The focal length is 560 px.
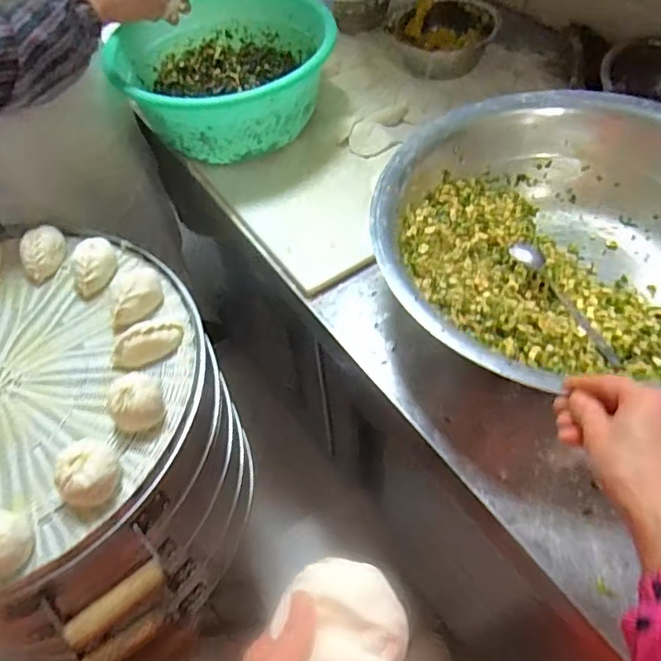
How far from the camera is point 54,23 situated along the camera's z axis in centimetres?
70.4

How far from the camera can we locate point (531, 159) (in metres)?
0.816

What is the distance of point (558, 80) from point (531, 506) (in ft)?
2.498

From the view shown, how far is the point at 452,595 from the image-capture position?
118.4 centimetres

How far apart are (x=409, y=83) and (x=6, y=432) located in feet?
2.784

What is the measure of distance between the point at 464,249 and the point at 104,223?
0.591 meters

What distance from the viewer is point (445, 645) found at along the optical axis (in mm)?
1190

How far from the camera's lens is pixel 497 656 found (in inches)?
43.87

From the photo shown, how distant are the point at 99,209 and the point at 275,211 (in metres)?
0.296

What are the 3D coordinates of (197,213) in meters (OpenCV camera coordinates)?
(-0.351, -0.306, 1.476)

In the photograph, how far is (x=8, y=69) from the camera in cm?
68.5

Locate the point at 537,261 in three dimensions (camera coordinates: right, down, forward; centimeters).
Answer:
(26.4, -8.8, 73.0)

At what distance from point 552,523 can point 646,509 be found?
10.52 inches

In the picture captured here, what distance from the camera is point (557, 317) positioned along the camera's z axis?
689 millimetres

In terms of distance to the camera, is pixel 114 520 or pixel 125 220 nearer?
pixel 114 520

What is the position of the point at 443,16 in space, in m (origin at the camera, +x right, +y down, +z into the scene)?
(0.205, -0.570, 1.046)

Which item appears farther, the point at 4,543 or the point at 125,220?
the point at 125,220

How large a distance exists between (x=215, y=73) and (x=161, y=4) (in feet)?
0.710

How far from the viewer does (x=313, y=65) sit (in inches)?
33.31

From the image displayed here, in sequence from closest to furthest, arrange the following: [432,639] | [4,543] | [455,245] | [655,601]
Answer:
[655,601], [4,543], [455,245], [432,639]

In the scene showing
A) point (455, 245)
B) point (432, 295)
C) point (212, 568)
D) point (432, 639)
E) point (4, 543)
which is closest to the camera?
point (4, 543)

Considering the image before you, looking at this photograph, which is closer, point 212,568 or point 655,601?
point 655,601

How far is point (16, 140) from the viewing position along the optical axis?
79.1 cm
